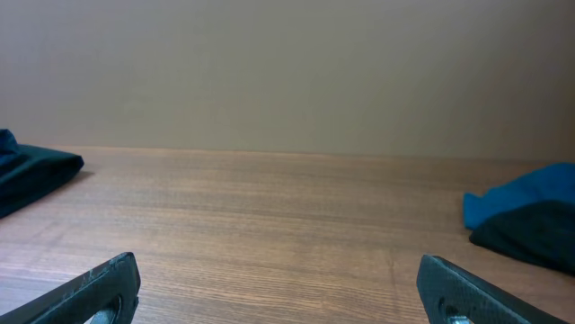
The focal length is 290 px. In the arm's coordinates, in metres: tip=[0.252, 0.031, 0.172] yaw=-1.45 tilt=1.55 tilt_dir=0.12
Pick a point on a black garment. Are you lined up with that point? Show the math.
Black garment: pixel (530, 236)
Where the gripper would land if lowered straight down: below the picture
Error right in the picture: about 0.285 m
Error up in the picture: about 0.201 m
Picture right, in the arm's axes = (cos(yaw), sin(yaw)) = (cos(-1.45), sin(-1.45)) = (0.121, -0.993)
Picture up, in the arm's axes = (-sin(yaw), cos(yaw)) = (0.993, 0.121)
Move = error right * picture right + error up * picture up = 0.285 * (0.121, -0.993) + 0.201 * (0.993, 0.121) = (0.234, -0.259) m
Target = tip + move = (0.252, 0.031) + (0.234, -0.259) = (0.486, -0.228) m
Distance to move = sqrt(0.234^2 + (-0.259)^2) = 0.349 m
Lined up (within 0.02 m)? 0.349 >= 0.02, so no
